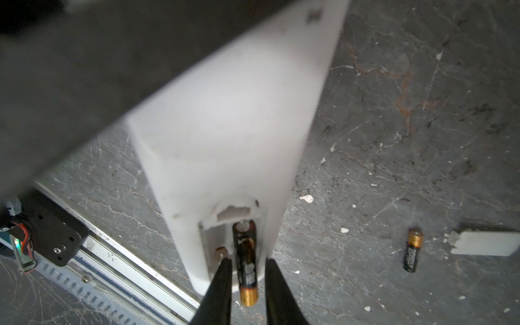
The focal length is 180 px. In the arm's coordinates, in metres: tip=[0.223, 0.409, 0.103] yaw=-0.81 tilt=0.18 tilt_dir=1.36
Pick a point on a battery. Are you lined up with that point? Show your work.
Battery: pixel (416, 235)
Spot straight below the gripper: (246, 266)
Offset right in the image ≈ 0.154 m
Offset up in the image ≈ -0.038 m, ignoring height (the point only appears above the landing spot because of the viewpoint)
Image right, in the arm's axes = (cos(yaw), sin(yaw)) = (cos(-0.81), sin(-0.81)) = (0.689, -0.724)
Image up, in the arm's axes = (-sin(yaw), cos(yaw)) = (0.724, 0.689)
Move = offset right × image right + offset up × image up = 0.154 × (0.689, -0.724) + (-0.038) × (0.724, 0.689) = (0.079, -0.138) m
Goal = tip + move = (0.223, 0.409) + (0.079, -0.138) = (0.302, 0.271) m
Length of the move = √(0.079² + (-0.138)²) = 0.159 m
Lined up (within 0.02 m)? 0.159 ≥ 0.02, so no
